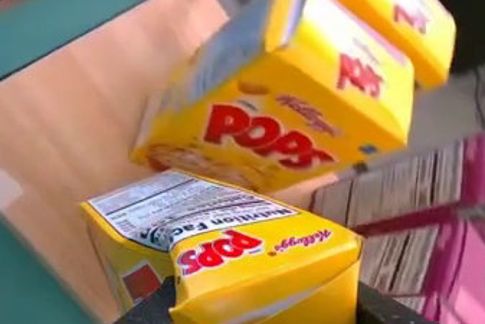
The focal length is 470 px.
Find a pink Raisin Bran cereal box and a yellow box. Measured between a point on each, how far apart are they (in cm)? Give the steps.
Pink Raisin Bran cereal box: at (431, 267), depth ≈ 19.6 cm
Yellow box: at (287, 101), depth ≈ 18.0 cm
Offset across the image ≈ 9.1 cm
Depth offset = 19.6 − 18.0 = 1.6 cm
Total distance = √(offset across the image² + depth offset²) = √(9.1² + 1.6²) = 9.2 cm
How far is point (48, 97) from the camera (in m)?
0.235
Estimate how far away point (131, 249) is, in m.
0.115
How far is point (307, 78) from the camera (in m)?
0.166
